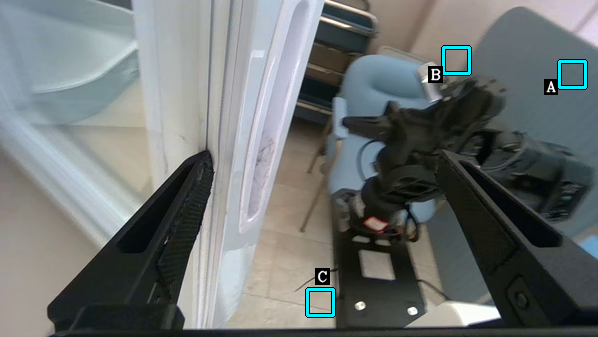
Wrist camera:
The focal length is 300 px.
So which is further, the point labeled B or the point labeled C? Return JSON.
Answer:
{"result": "point labeled B"}
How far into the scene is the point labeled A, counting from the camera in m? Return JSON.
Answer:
{"result_m": 1.15}
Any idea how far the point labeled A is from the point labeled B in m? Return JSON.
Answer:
{"result_m": 0.81}
